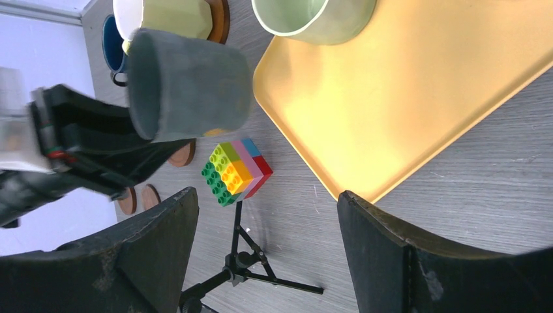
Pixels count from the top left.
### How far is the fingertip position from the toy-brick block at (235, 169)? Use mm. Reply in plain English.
I'd put it at 216 mm.

